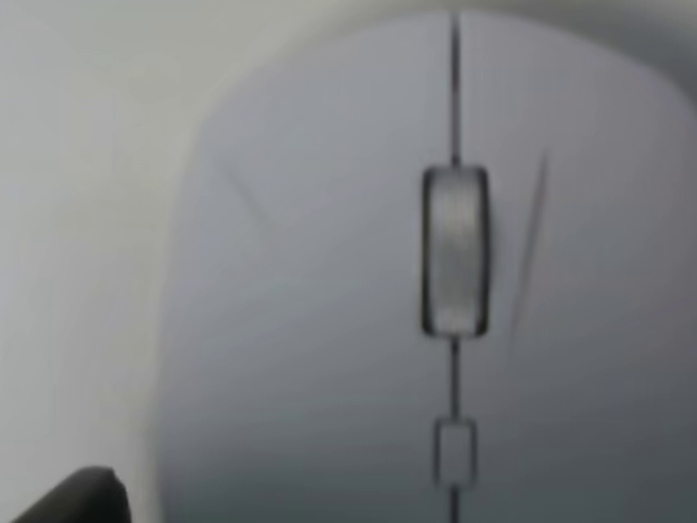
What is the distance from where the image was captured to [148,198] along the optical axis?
0.416ft

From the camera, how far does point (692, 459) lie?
10.1 cm

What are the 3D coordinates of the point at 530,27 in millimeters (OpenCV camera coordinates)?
(19, -25, 106)

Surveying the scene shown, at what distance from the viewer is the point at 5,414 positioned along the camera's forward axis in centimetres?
13.7

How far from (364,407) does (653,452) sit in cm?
2.9

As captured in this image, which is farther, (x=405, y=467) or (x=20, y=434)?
(x=20, y=434)

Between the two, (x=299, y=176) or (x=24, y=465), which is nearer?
(x=299, y=176)

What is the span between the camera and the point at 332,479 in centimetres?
10.3

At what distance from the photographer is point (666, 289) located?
10.2 cm

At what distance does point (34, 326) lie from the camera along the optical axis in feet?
0.435

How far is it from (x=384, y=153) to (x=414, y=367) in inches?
0.88

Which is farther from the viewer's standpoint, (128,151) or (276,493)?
(128,151)

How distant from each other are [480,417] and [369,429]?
1.1cm

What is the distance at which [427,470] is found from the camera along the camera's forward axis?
0.102 metres

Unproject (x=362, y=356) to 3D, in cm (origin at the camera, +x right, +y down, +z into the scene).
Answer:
(0.1, 1.0, 10.3)

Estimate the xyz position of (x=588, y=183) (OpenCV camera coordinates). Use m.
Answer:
(0.025, -0.008, 0.102)

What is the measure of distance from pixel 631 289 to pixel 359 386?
0.029 m

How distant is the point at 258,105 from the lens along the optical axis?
0.108 m

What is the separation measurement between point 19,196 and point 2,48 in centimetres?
1.8

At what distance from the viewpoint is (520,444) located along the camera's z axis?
0.101 meters
